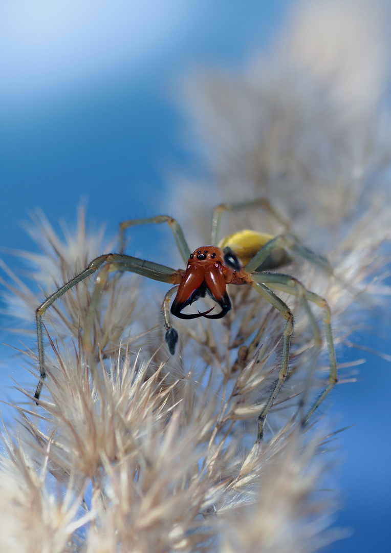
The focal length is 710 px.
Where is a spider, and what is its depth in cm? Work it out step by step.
Pixel: (213, 282)
Opposite edges: (49, 296), (326, 302)
Span in pixels = sqrt((326 - 49)**2 + (302 - 296)**2) = 277 px
Real span ~ 2.0 cm
Distance = focal length * real span / span in pixels = 710 * 2.0 / 277 = 5.1 cm
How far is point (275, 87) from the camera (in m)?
0.07
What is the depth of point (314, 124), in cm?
7.3
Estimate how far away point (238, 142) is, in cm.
7.4
